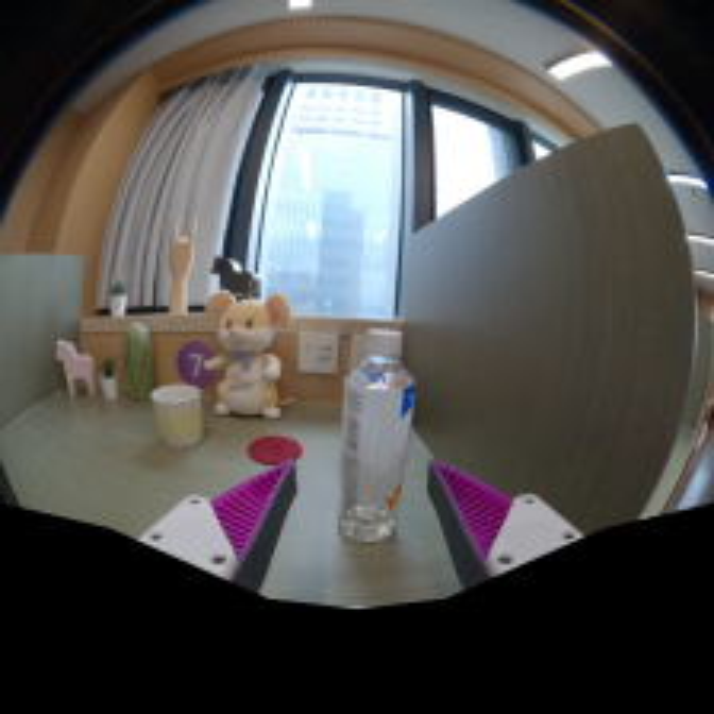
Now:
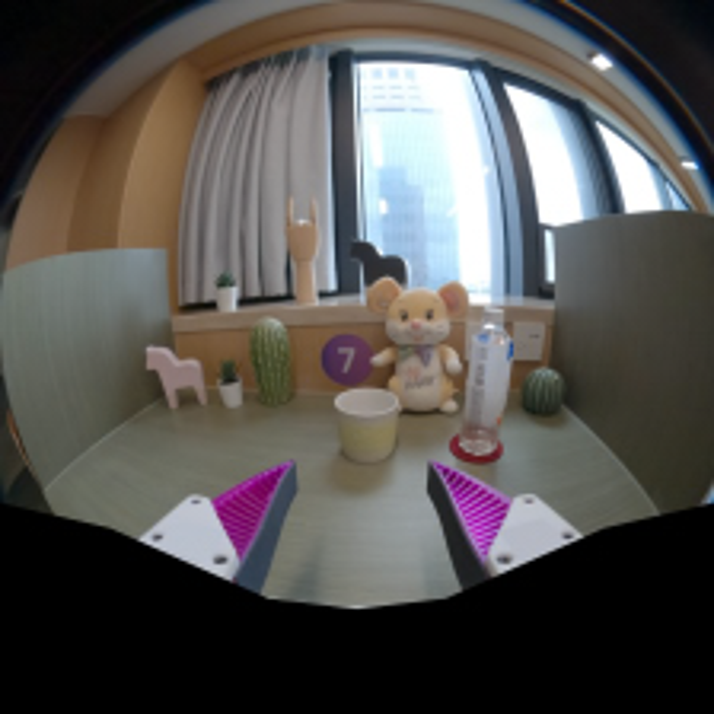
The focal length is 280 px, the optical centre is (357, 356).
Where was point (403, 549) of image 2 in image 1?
[160, 511]
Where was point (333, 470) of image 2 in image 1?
[148, 449]
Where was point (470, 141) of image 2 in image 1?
[380, 164]
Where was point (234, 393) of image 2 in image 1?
[111, 386]
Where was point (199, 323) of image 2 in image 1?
[97, 325]
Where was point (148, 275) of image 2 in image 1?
[67, 279]
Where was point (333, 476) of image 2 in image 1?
[146, 453]
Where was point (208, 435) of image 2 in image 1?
[86, 416]
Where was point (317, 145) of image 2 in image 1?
[223, 166]
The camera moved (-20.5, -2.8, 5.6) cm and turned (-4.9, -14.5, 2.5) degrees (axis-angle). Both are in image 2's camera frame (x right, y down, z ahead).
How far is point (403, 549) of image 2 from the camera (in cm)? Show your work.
In image 1: (160, 511)
Lens distortion: too large to triangulate
Estimated depth ~ 23.0 cm
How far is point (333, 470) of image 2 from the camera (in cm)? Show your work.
In image 1: (148, 449)
Lens distortion: too large to triangulate
Estimated depth ~ 37.1 cm
